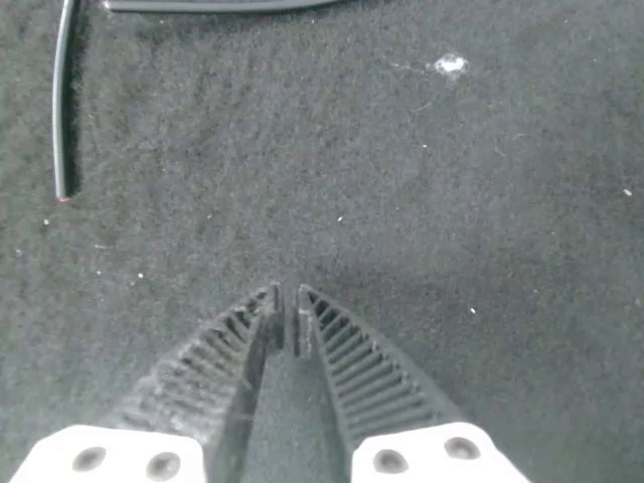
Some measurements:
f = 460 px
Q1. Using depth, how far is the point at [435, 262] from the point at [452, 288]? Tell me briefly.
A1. The point at [452, 288] lies at a distance from the point at [435, 262] of about 0.9 centimetres.

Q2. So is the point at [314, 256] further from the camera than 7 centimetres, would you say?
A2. Yep

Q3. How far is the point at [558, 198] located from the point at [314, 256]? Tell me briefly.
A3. Measured point to point, the point at [558, 198] and the point at [314, 256] are 7.3 centimetres apart.

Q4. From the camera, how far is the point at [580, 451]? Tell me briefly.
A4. Along the camera's viewing axis, the point at [580, 451] is 12.7 centimetres out.

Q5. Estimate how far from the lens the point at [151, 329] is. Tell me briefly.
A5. Relative to the camera, the point at [151, 329] sits at a depth of 13.1 centimetres.

